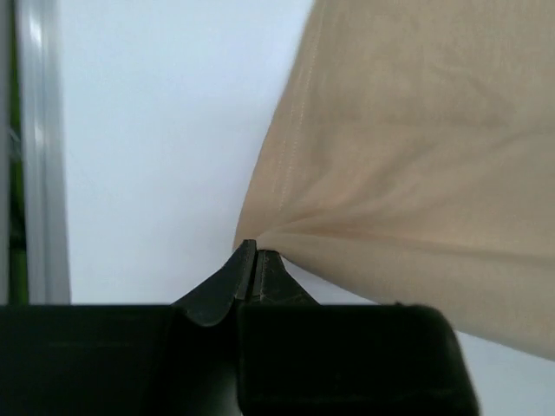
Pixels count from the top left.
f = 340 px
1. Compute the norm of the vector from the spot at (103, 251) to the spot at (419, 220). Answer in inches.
~11.0 inches
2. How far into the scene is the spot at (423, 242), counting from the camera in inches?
~9.7 inches
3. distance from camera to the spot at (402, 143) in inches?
~9.5 inches
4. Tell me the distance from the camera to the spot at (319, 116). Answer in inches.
~10.1 inches
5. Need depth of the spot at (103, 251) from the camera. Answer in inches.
~12.6 inches
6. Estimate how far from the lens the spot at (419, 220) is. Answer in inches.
~9.6 inches
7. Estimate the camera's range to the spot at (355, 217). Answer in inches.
~9.8 inches
